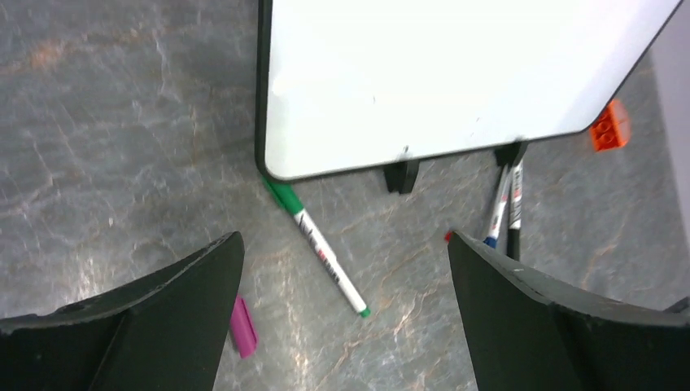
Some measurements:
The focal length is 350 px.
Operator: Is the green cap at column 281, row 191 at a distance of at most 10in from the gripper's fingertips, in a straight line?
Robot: Yep.
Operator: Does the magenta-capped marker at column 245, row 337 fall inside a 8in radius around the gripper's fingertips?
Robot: Yep.
